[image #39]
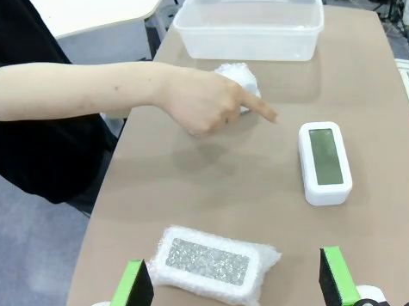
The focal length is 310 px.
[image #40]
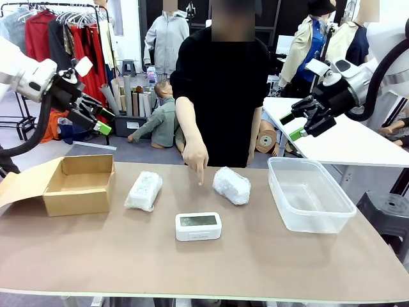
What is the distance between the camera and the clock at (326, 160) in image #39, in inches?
About 18.3 inches.
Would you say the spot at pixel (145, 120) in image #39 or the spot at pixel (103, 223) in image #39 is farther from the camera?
The spot at pixel (145, 120) in image #39.
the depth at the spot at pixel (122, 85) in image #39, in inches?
About 15.5 inches.
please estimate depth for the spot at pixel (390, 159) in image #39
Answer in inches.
About 19.4 inches.
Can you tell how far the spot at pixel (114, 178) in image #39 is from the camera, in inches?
About 22.6 inches.
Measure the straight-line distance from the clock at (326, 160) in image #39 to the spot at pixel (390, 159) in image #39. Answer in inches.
About 5.7 inches.
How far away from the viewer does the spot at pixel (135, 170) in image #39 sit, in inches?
About 22.7 inches.
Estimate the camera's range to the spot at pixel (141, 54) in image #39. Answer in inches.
About 92.0 inches.
